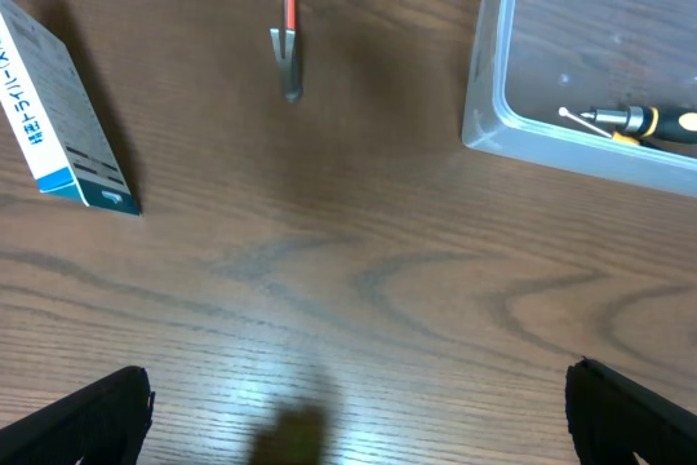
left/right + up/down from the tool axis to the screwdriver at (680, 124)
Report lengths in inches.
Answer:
right by 10.7 inches and up by 0.0 inches
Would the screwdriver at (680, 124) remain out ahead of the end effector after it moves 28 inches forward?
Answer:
no
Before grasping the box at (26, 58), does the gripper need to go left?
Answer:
yes
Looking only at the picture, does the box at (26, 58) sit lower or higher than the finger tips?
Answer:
higher
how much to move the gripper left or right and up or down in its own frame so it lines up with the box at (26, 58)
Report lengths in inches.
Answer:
left by 8.1 inches and up by 2.2 inches
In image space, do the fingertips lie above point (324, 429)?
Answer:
yes
